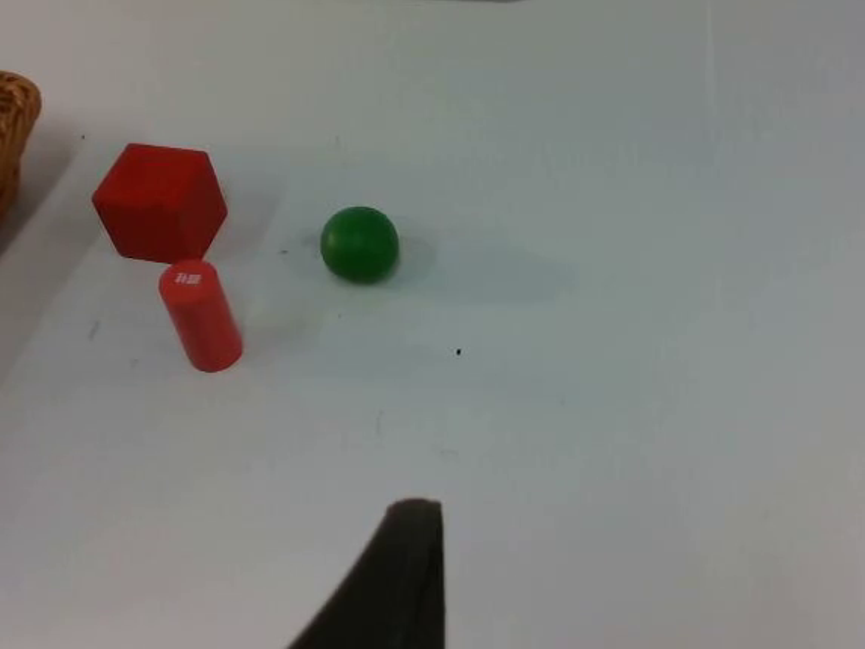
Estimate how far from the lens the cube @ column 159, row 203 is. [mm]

507 millimetres

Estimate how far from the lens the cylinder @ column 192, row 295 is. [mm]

449 millimetres

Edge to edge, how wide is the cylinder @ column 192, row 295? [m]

0.027 metres

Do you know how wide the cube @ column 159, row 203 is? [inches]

3.0 inches

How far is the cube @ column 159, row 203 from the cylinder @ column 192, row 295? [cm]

8.5 centimetres

